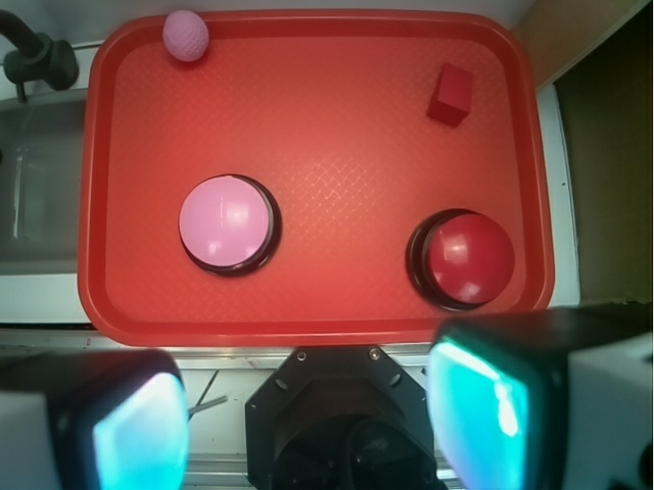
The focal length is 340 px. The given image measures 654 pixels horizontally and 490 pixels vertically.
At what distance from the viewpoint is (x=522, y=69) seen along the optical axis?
0.297 metres

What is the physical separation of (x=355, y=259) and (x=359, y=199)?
5.4 cm

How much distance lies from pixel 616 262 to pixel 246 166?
13.14 inches

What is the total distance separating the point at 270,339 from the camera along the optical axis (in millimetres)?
276

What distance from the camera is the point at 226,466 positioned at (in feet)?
0.945

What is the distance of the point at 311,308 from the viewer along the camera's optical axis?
293mm

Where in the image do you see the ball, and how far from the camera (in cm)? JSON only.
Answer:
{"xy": [186, 35], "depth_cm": 29.0}

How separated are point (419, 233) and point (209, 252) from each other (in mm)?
173

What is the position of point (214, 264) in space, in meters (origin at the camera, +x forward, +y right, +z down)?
(0.265, -0.076, 0.012)

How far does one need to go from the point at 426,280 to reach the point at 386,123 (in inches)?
5.84

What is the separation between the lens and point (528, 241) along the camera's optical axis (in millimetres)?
297

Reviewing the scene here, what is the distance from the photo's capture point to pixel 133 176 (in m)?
0.303

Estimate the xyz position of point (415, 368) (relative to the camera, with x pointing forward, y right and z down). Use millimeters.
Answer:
(290, 91, 103)

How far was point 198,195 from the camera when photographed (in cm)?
26.7

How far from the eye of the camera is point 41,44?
0.910 ft
